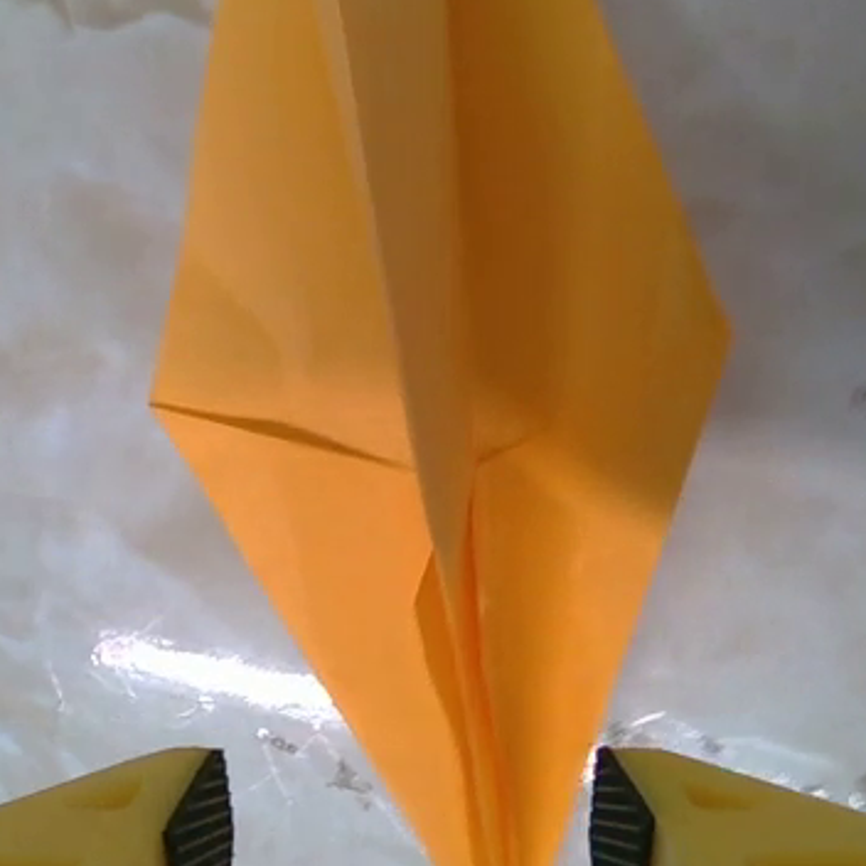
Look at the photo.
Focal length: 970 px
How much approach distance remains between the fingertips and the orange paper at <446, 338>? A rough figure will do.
8 cm
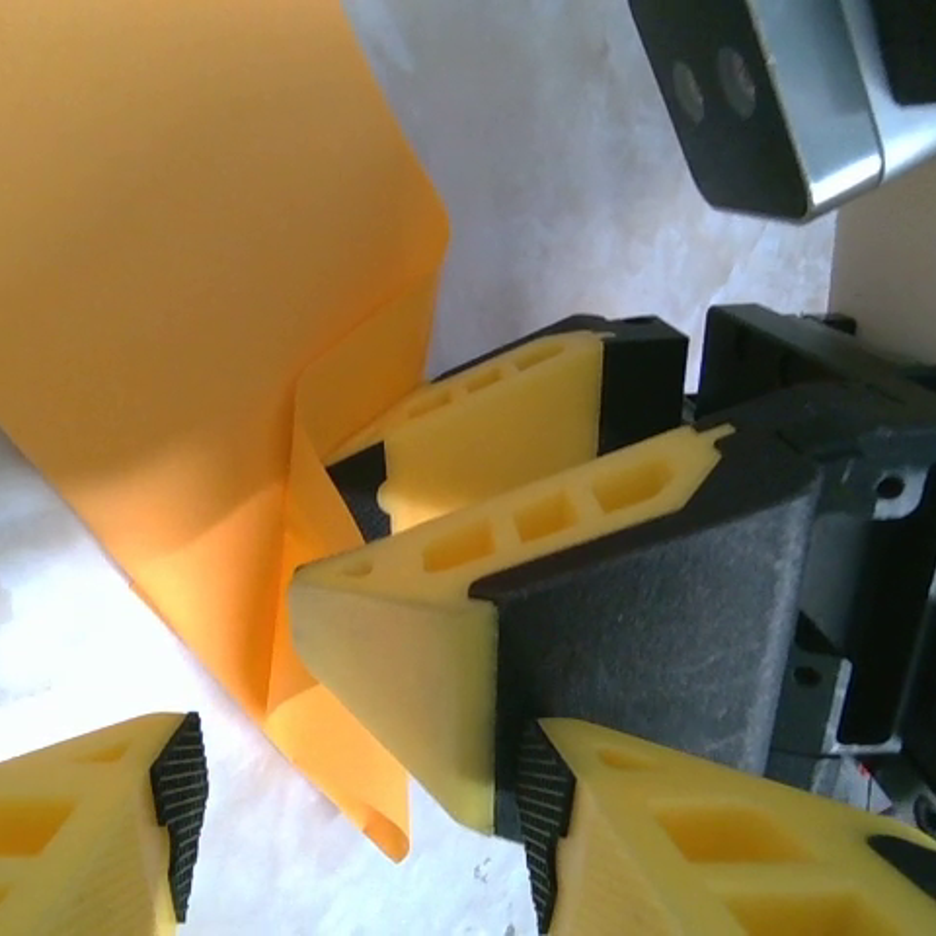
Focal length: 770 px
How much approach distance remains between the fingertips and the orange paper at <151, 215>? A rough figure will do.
6 cm
